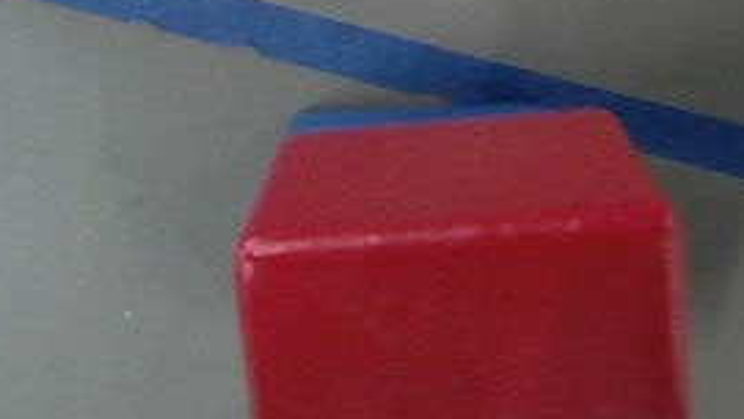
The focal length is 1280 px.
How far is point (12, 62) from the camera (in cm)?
23.4
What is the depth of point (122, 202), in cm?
23.9
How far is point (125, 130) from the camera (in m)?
0.24
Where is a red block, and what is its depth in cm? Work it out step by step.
Pixel: (458, 285)
Opposite edges: (251, 384), (683, 352)
Span in the image = sqrt((683 - 251)**2 + (384 - 352)**2) = 433 px
Physical span ~ 4.9 cm
Depth = focal length * physical span / span in the image = 1280 * 4.9 / 433 = 14.5 cm
